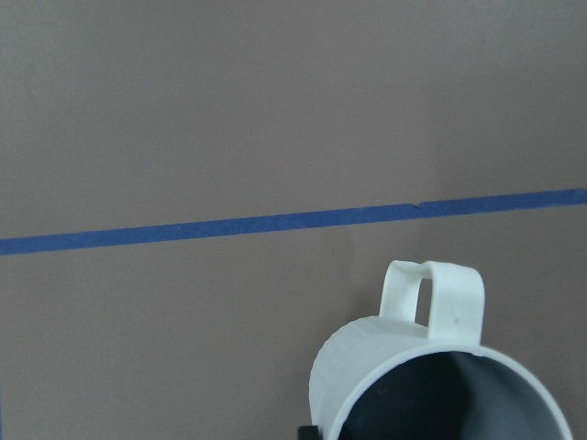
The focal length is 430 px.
[request] Give me the depth of point (397, 180).
A) 65 cm
B) 26 cm
C) 41 cm
[reply] B
[request] For this image, determine the depth of point (124, 237).
A) 38 cm
B) 26 cm
[reply] B
[request] Based on this photo, what's the distance between point (25, 262) and point (124, 237)?
A) 3 cm
B) 6 cm
C) 1 cm
D) 2 cm
[reply] B
[request] Estimate the true distance between point (87, 228) and point (174, 26).
A) 65 cm
B) 39 cm
C) 23 cm
D) 14 cm
[reply] D
[request] How far is point (87, 228) from where the picture was taken?
A) 90 cm
B) 49 cm
C) 14 cm
D) 26 cm
[reply] D
[request] Give the depth of point (367, 136) relative to the camera.
A) 40 cm
B) 89 cm
C) 27 cm
D) 60 cm
[reply] C
[request] what is distance of point (501, 31) to the camera
A) 27 cm
B) 16 cm
[reply] A
[request] Say the depth of point (174, 26).
A) 56 cm
B) 13 cm
C) 27 cm
[reply] C
